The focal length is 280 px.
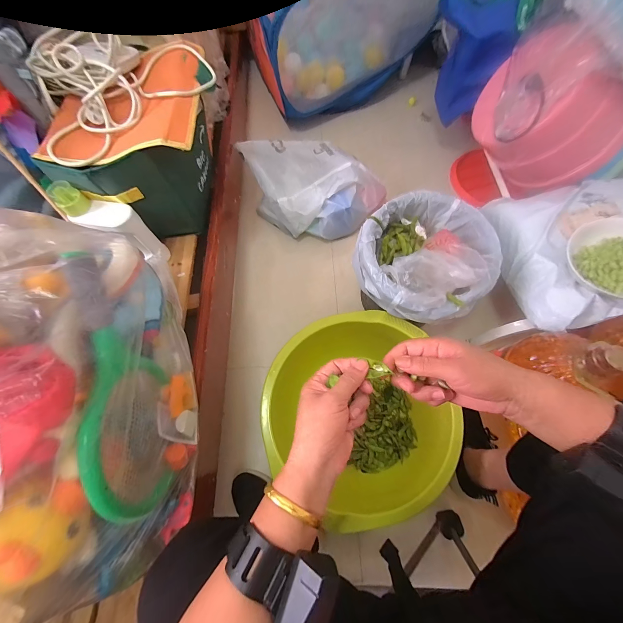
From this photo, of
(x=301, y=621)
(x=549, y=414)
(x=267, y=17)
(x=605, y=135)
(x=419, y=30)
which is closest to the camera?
(x=301, y=621)

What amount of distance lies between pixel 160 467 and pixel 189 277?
0.412 meters

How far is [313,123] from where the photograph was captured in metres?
1.144

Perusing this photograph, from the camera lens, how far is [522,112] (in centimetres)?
60.5

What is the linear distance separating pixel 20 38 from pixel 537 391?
1.051 m

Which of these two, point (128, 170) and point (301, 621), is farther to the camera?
point (128, 170)

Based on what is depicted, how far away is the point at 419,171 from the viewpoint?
125.6cm

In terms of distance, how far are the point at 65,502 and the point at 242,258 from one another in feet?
2.381

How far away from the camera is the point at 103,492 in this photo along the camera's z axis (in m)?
0.306

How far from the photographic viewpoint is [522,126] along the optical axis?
0.621 meters

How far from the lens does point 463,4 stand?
0.696 meters

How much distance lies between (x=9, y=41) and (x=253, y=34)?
95.3cm

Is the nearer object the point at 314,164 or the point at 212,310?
the point at 212,310

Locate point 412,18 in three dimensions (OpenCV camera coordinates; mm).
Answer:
(367, -1063, 1001)

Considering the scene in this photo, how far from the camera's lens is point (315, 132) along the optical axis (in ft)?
3.825

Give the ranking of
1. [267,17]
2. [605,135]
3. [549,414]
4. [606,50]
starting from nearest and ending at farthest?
[549,414] → [606,50] → [605,135] → [267,17]

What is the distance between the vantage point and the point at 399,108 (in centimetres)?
117.8

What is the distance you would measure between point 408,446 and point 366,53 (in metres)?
1.435

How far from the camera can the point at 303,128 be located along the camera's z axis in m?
1.153

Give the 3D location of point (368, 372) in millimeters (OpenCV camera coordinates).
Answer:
(60, 65, 292)

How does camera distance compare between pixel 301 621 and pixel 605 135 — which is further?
pixel 605 135

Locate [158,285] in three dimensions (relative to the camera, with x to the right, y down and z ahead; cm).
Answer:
(-25.7, -4.4, 46.3)

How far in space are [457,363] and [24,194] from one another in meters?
0.893
